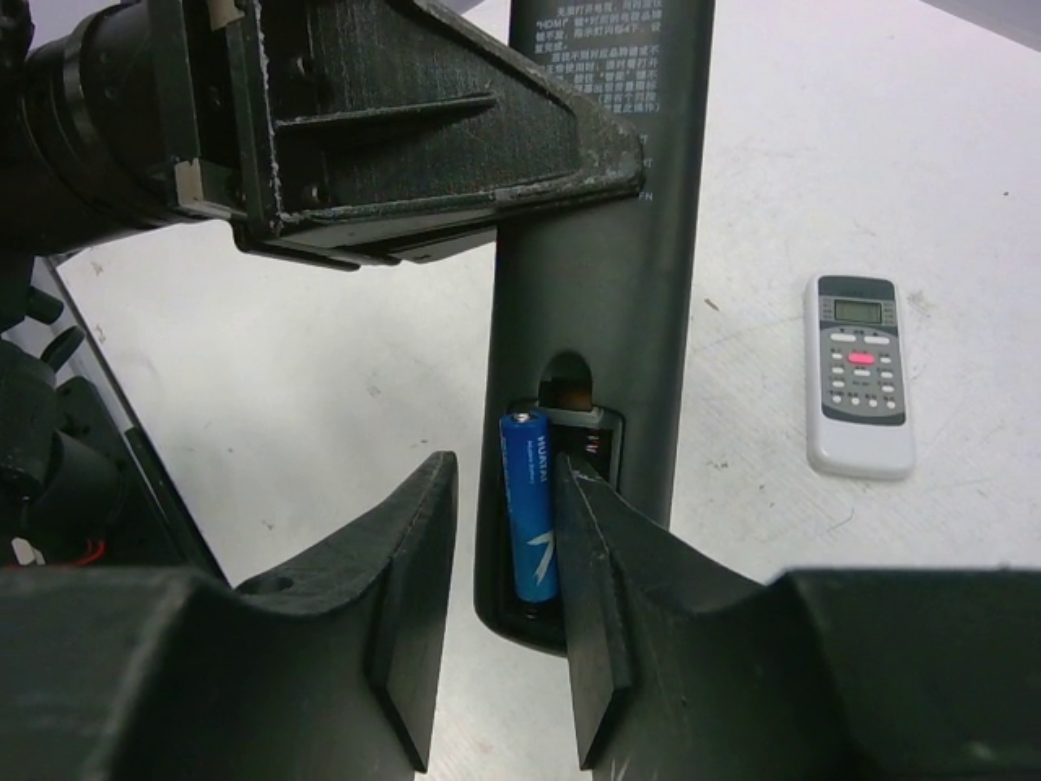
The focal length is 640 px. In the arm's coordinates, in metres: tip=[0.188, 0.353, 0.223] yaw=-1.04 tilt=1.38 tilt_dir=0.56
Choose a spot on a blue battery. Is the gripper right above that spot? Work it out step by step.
Blue battery: at (526, 430)
Where the gripper would land: (504, 468)
Error right in the image ≈ 0.007 m
Error up in the image ≈ 0.003 m
Image right, in the arm's axes = (cos(yaw), sin(yaw)) = (cos(-1.04), sin(-1.04)) = (0.506, -0.862)
Image up, in the arm's axes = (-sin(yaw), cos(yaw)) = (0.862, 0.506)
Move = error right * image right + error up * image up = 0.007 * (0.506, -0.862) + 0.003 * (0.862, 0.506) = (0.006, -0.005) m
New position = tip + move = (0.188, 0.353) + (0.006, -0.005) = (0.194, 0.348) m
Length of the move = sqrt(0.006^2 + (-0.005)^2) = 0.008 m
Lined up (within 0.02 m)? 0.008 < 0.02, so yes
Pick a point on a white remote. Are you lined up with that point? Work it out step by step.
White remote: at (858, 414)
Where the gripper would land: (504, 468)
Error right in the image ≈ 0.168 m
Error up in the image ≈ 0.105 m
Image right, in the arm's axes = (cos(yaw), sin(yaw)) = (cos(-1.04), sin(-1.04)) = (0.506, -0.862)
Image up, in the arm's axes = (-sin(yaw), cos(yaw)) = (0.862, 0.506)
Move = error right * image right + error up * image up = 0.168 * (0.506, -0.862) + 0.105 * (0.862, 0.506) = (0.176, -0.092) m
New position = tip + move = (0.188, 0.353) + (0.176, -0.092) = (0.364, 0.261) m
Length of the move = sqrt(0.176^2 + (-0.092)^2) = 0.199 m
Lined up (within 0.02 m)? 0.199 >= 0.02, so no
